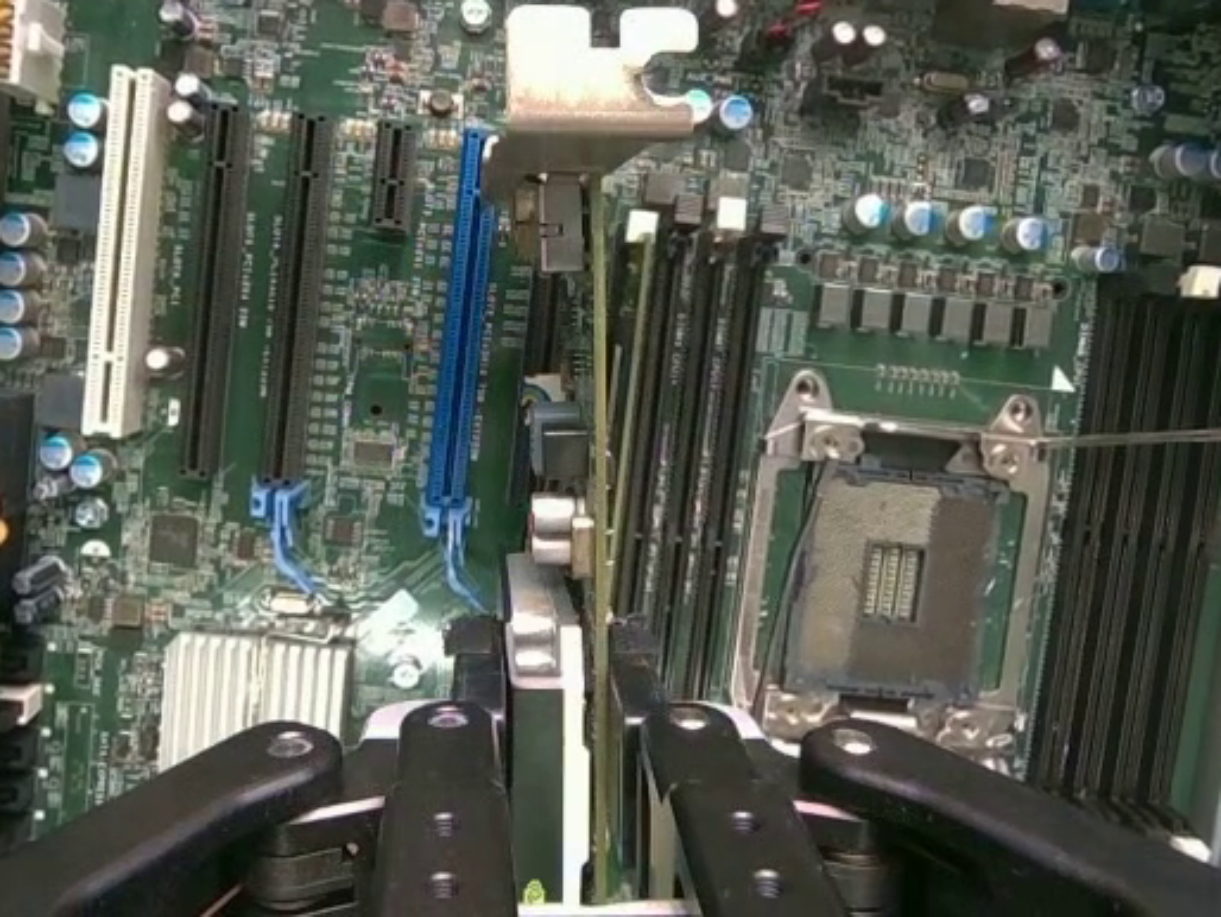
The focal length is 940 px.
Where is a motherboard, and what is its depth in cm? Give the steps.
Position in the image: (324, 357)
Edges: (0, 372), (1078, 425)
Size in the image = sqrt((1078 - 0)^2 + (425 - 372)^2) = 1079 px
Real size ≈ 27.2 cm
Depth = focal length * real size / size in the image = 940 * 27.2 / 1079 = 23.7 cm
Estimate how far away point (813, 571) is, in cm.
23.8
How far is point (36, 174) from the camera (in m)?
0.227
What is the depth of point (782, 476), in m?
0.236
